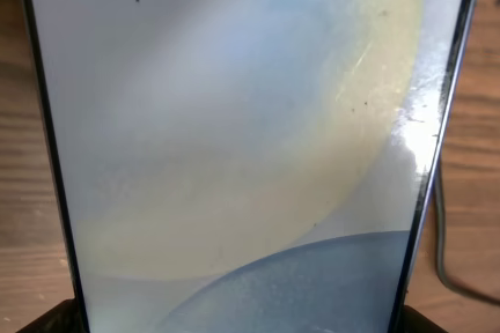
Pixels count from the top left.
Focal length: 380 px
Input: How far do you have to raise or lower the gripper, in its own frame, to point straight at the phone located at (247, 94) (mm)?
Output: 58 millimeters up
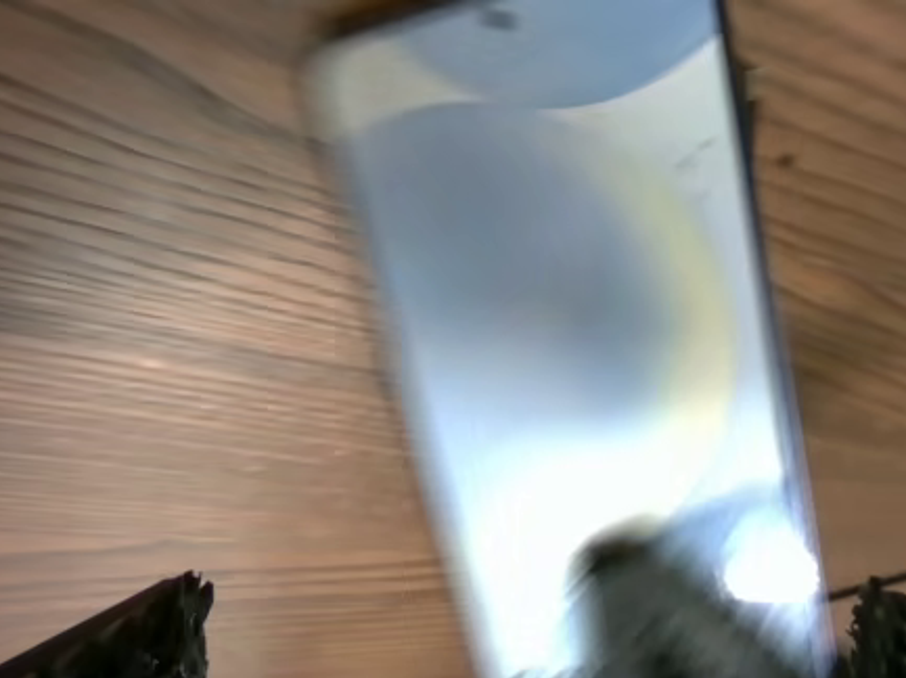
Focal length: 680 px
Input: How far do you have to raise or lower the gripper, in its own frame, to point straight at the phone (mm)?
Output: 60 millimeters up
